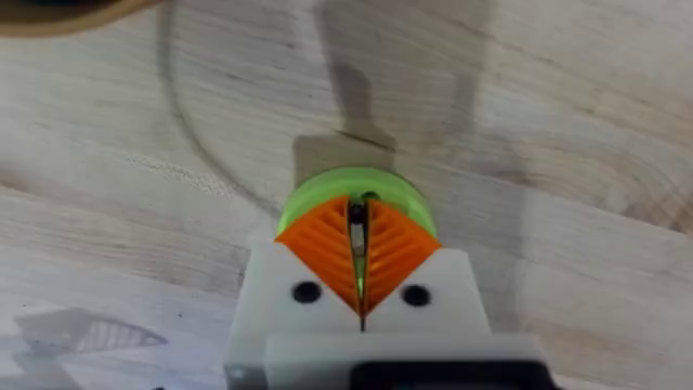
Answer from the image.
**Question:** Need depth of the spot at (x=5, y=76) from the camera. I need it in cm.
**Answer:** 19.3 cm.

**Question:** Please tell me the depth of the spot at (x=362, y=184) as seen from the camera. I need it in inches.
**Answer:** 7.8 in.

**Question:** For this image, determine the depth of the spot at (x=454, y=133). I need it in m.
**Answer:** 0.204 m.

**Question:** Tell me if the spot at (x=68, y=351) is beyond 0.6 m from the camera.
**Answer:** No.

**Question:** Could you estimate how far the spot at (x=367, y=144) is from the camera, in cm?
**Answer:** 20.8 cm.

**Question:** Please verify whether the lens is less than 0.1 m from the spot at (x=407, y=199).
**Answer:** No.

